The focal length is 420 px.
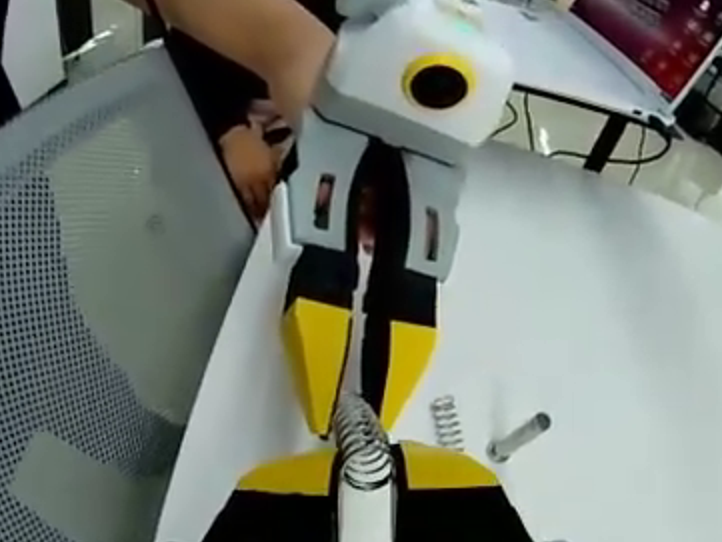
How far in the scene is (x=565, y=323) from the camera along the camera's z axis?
345 millimetres

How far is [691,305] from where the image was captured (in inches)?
15.76

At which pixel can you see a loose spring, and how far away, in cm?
[447,419], 26.5 cm

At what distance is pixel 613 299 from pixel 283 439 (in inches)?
13.49

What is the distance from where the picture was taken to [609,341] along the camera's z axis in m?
0.340

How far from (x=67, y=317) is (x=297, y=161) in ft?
0.489

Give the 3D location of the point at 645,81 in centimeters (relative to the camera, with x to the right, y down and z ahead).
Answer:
(34.8, -23.1, 39.5)

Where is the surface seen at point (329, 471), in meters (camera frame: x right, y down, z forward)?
(-0.008, 0.050, 0.097)

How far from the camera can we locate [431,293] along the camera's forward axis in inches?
6.72

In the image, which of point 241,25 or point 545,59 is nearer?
point 241,25

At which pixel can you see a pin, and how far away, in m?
[515,437], 0.231 m

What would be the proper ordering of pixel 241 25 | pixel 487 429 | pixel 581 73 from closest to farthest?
pixel 241 25, pixel 487 429, pixel 581 73

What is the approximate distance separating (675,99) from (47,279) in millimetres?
575

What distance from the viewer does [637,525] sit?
0.729 feet

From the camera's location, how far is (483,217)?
425 mm

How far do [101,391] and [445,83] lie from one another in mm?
232

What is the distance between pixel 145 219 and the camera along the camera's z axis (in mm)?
237

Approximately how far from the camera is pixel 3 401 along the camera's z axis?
145 mm

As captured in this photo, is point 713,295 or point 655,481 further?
point 713,295
